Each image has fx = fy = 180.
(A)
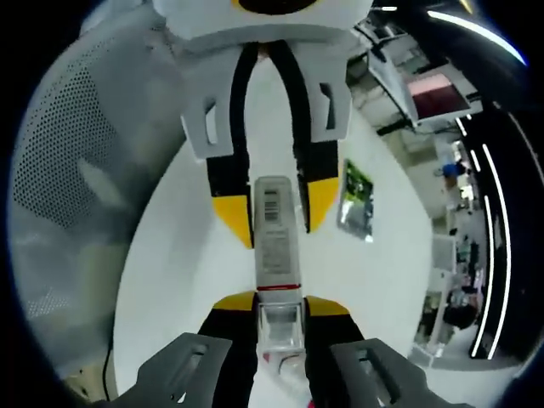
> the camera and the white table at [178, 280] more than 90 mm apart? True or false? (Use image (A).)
True.
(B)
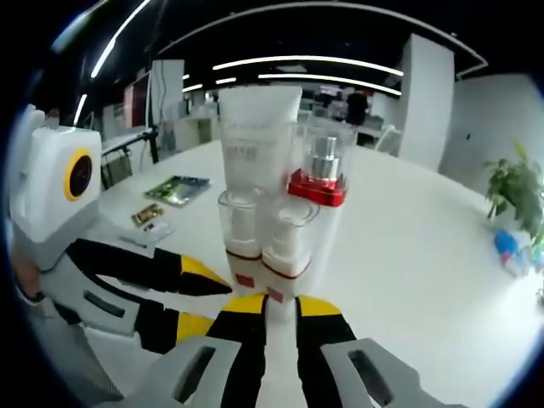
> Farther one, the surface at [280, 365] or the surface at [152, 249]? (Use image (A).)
surface at [152, 249]
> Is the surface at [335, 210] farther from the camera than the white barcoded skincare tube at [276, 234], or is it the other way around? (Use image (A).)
surface at [335, 210]
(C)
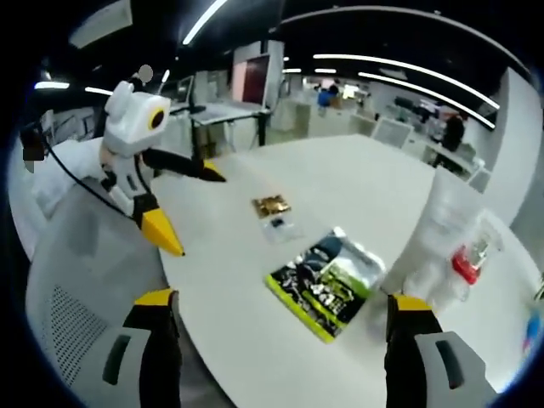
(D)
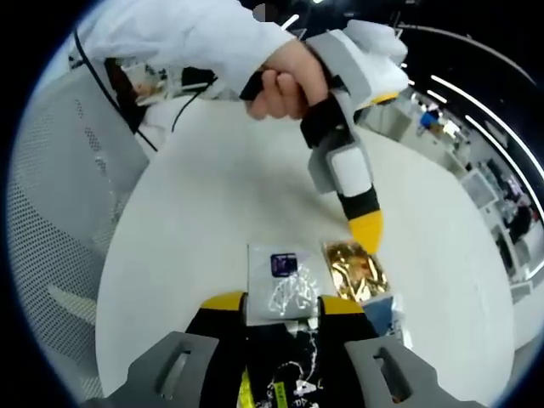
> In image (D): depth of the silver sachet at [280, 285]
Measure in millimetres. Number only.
133
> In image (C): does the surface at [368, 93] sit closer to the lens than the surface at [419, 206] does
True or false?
False.
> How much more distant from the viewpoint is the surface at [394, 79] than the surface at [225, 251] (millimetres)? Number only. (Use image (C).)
2402
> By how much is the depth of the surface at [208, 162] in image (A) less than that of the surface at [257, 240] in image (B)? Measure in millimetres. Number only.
24
